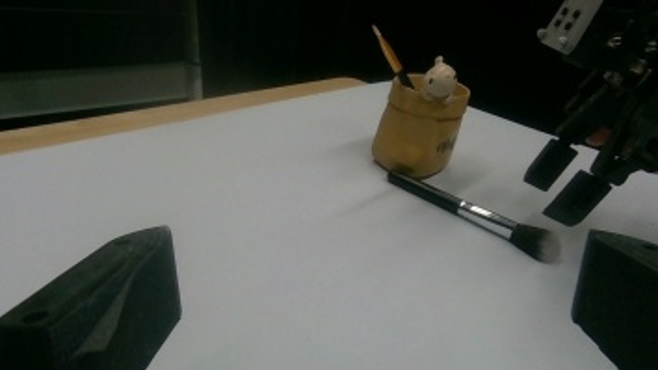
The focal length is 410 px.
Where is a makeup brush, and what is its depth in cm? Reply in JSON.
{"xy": [536, 240], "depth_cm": 29.6}
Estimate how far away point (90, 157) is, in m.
0.333
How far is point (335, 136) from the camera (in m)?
0.443
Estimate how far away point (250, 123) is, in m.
0.439
